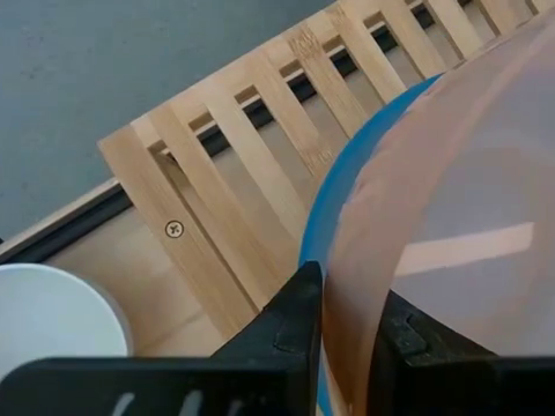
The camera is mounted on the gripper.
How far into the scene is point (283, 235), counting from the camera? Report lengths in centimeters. 18.8 cm.
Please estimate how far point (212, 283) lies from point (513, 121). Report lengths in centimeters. 14.7 cm.
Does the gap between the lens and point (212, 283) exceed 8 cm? Yes.
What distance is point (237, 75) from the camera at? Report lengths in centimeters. 19.1 cm.
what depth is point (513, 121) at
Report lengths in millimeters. 129 mm.
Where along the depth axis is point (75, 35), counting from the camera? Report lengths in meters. 1.189 m.
